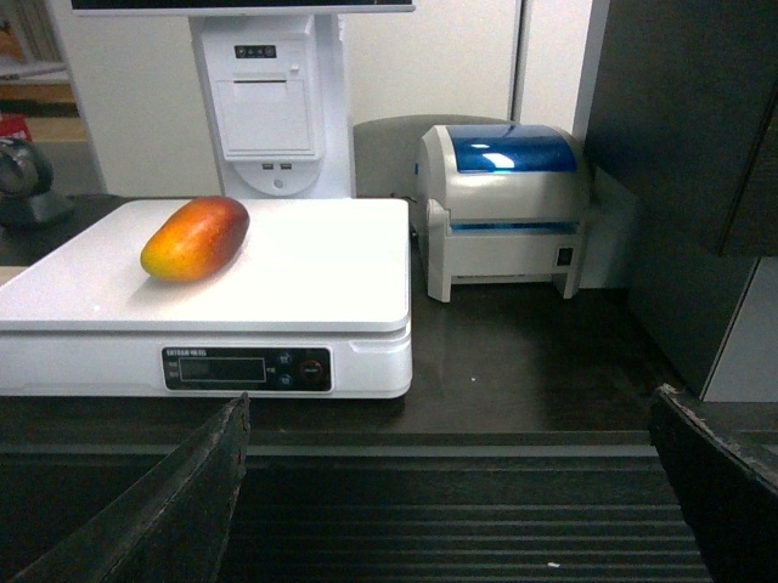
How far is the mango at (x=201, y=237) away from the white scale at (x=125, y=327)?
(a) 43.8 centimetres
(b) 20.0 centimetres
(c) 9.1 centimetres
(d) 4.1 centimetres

(c) 9.1 centimetres

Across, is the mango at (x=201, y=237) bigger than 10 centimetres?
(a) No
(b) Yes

(a) No

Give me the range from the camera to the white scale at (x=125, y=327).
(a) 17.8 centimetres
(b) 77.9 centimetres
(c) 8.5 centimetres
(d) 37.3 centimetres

(d) 37.3 centimetres

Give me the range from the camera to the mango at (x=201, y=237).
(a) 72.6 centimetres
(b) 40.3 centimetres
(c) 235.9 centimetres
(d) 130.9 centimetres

(b) 40.3 centimetres

